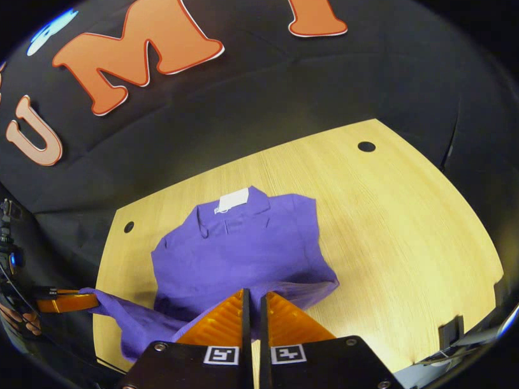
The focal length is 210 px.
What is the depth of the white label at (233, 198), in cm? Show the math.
Real size ≈ 9.6 cm
Edge pixels: (216, 207), (248, 192)
Size in the image = sqrt((248 - 216)^2 + (207 - 192)^2) = 35 px
Distance from the camera = focal length * real size / size in the image = 210 * 9.6 / 35 = 57.6 cm
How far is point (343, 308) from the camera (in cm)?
27.6
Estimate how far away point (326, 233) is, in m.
0.387
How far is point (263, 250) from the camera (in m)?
0.402
